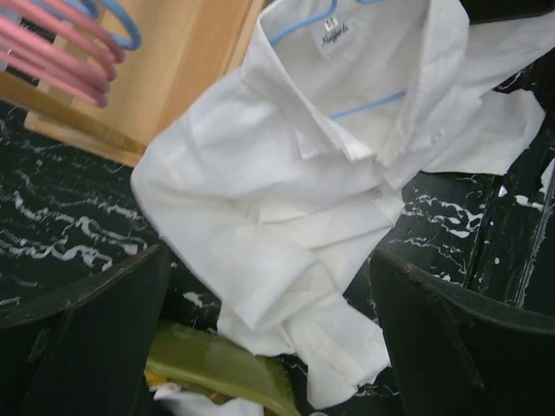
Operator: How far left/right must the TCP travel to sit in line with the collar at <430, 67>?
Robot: For the fingers to line up with the collar at <430, 67>, the hand should shift 12.5 centimeters to the right.
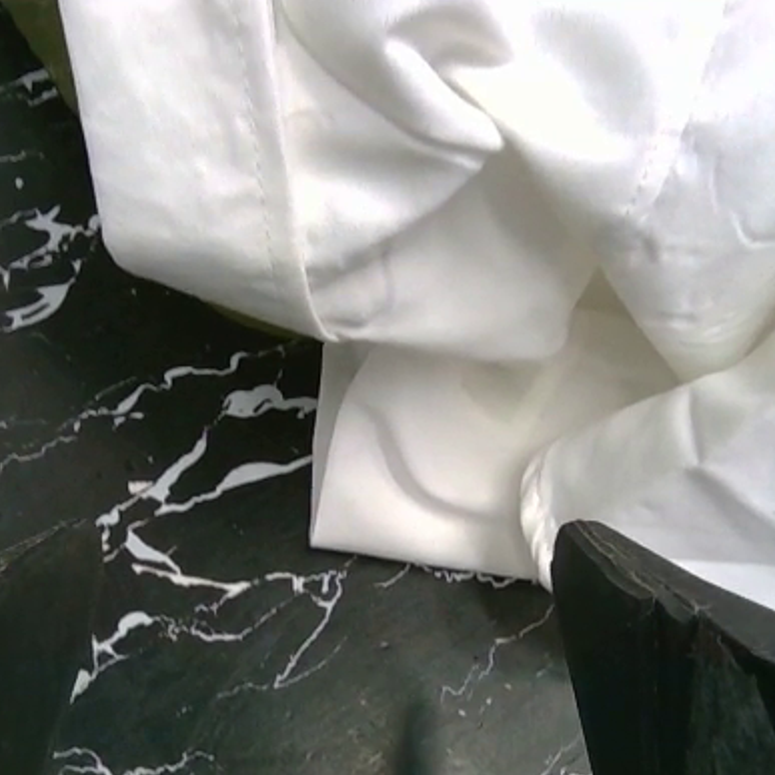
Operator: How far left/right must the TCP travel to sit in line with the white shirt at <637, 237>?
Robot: For the fingers to line up with the white shirt at <637, 237>, the hand should shift 6.5 centimeters to the right.
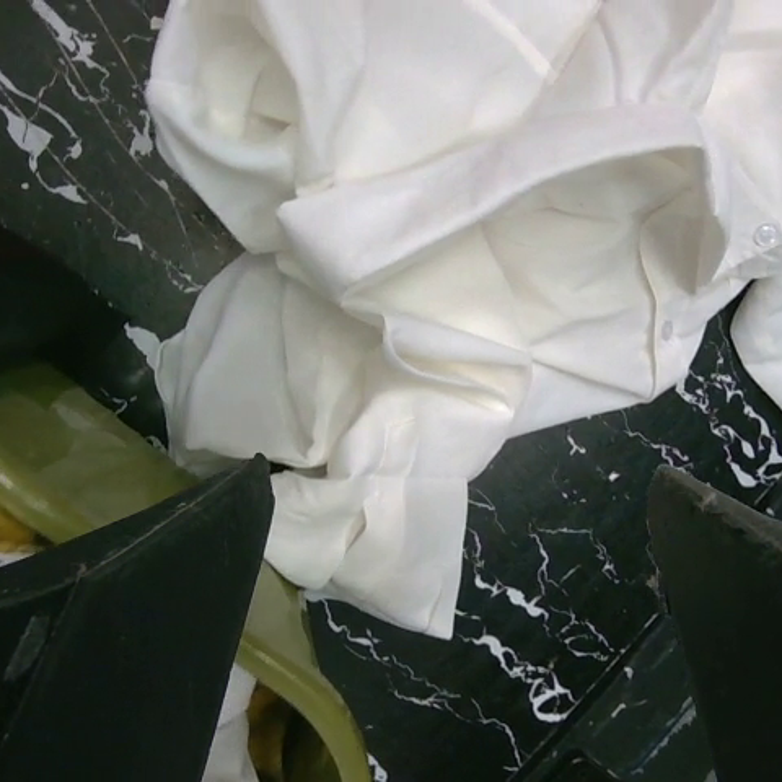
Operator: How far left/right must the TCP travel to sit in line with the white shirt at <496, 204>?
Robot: For the fingers to line up with the white shirt at <496, 204>, the hand should shift 1.2 centimeters to the right.
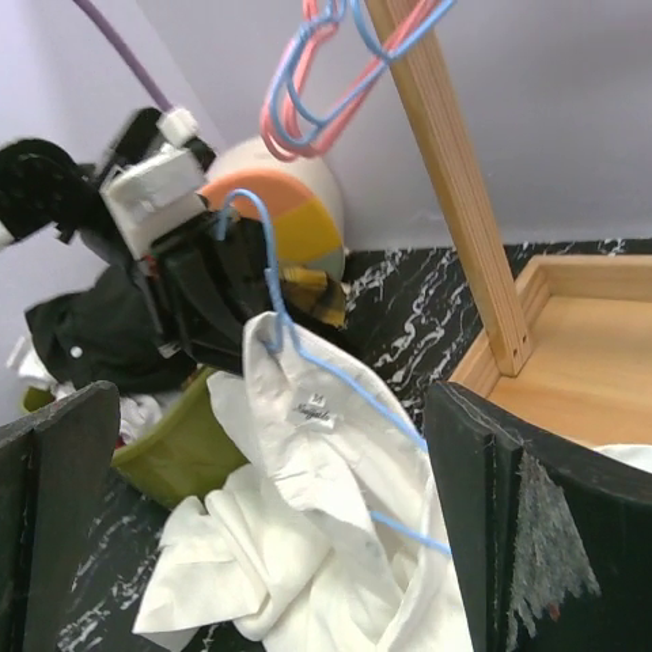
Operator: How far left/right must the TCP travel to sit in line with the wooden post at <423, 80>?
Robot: For the fingers to line up with the wooden post at <423, 80>, the hand should shift 10.3 centimeters to the right.
